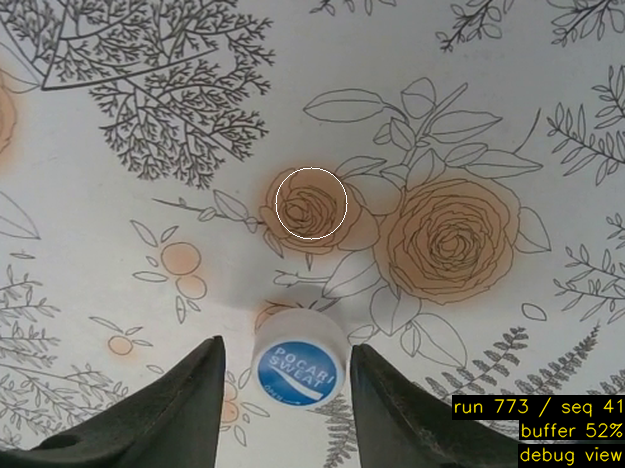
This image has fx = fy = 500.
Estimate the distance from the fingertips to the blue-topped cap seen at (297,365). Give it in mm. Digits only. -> 7
